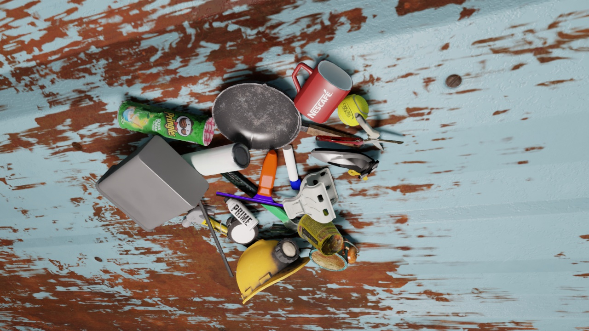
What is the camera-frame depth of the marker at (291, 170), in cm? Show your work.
Edges: (286, 145), (297, 190)
Actual size parallel to the image plane ≈ 11.6 cm
Apparent size = √((297 − 286)² + (190 − 145)²) = 46 px
Focal length ≈ 420 px
Depth = focal length × actual size / apparent size = 420 × 11.6 / 46 = 105.9 cm
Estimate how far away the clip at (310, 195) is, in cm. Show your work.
Edges: (283, 200), (337, 200)
Actual size parallel to the image plane ≈ 13.8 cm
Apparent size = 337 − 283 = 54 px
Depth = focal length × actual size / apparent size = 420 × 13.8 / 54 = 107.3 cm
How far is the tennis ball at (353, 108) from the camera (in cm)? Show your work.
Edges: (353, 94), (353, 126)
Actual size parallel to the image plane ≈ 6.8 cm
Apparent size = 126 − 94 = 32 px
Depth = focal length × actual size / apparent size = 420 × 6.8 / 32 = 89.2 cm
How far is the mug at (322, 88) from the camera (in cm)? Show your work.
Edges: (322, 60), (322, 123)
Actual size parallel to the image plane ≈ 12.9 cm
Apparent size = 123 − 60 = 63 px
Depth = focal length × actual size / apparent size = 420 × 12.9 / 63 = 86.0 cm
